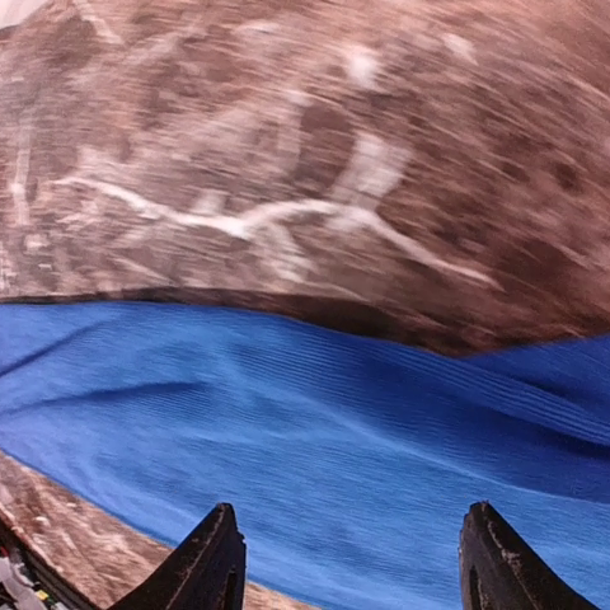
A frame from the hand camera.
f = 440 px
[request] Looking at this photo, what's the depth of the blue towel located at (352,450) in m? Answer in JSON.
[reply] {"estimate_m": 0.142}
